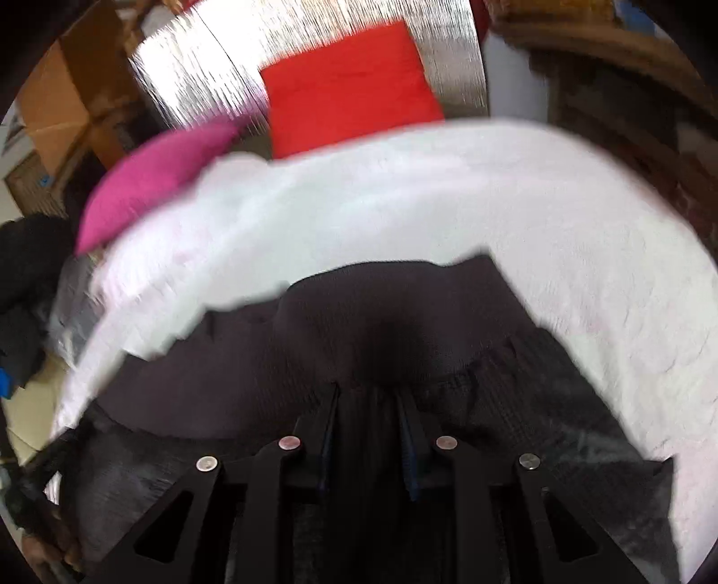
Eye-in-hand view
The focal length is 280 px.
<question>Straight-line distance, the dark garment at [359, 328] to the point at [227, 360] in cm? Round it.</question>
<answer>9</answer>
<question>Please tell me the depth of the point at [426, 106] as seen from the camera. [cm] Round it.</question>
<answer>44</answer>
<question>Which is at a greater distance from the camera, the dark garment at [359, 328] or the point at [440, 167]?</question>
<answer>point at [440, 167]</answer>
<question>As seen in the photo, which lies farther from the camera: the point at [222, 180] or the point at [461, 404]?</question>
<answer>point at [222, 180]</answer>
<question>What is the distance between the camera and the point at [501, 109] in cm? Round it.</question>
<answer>59</answer>
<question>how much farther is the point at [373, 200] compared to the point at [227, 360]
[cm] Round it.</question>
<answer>11</answer>
